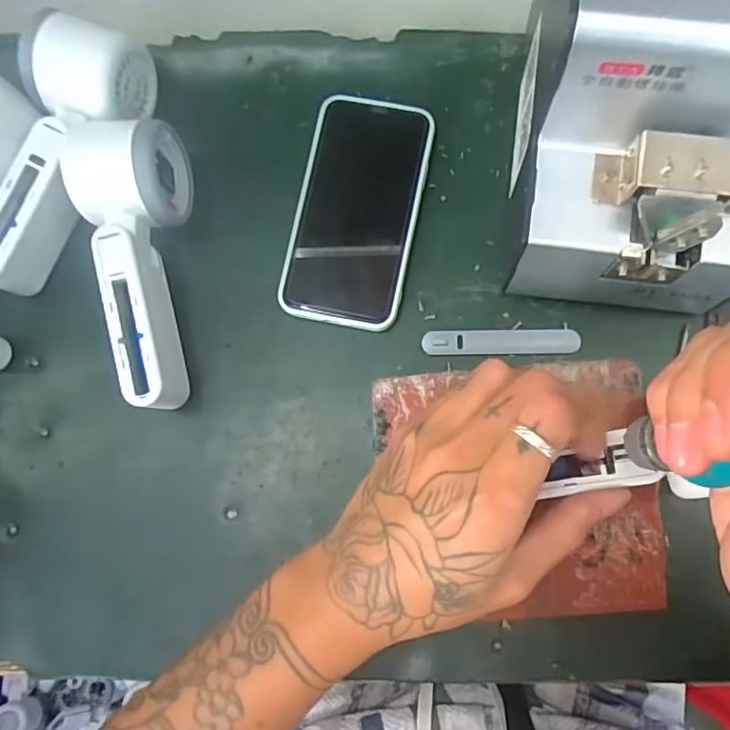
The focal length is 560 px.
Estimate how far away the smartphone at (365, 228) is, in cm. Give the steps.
Edge pixels: (377, 99), (329, 323)
Real span across the line of sight ≈ 14.3 cm
Span in the image = √((377 - 329)² + (323 - 99)²) = 229 px
Distance from the camera = focal length × real span / span in the image = 560 × 14.3 / 229 = 35.0 cm
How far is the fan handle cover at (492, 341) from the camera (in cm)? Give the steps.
Edge pixels: (421, 344), (581, 342)
Real span across the line of sight ≈ 9.8 cm
Span in the image = √((581 - 421)² + (344 - 342)²) = 160 px
Distance from the camera = focal length × real span / span in the image = 560 × 9.8 / 160 = 34.3 cm
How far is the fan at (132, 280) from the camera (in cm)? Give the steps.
Edge pixels: (112, 120), (182, 406)
Real span across the line of sight ≈ 17.0 cm
Span in the image = √((182 - 112)² + (406 - 120)²) = 294 px
Distance from the camera = focal length × real span / span in the image = 560 × 17.0 / 294 = 32.4 cm
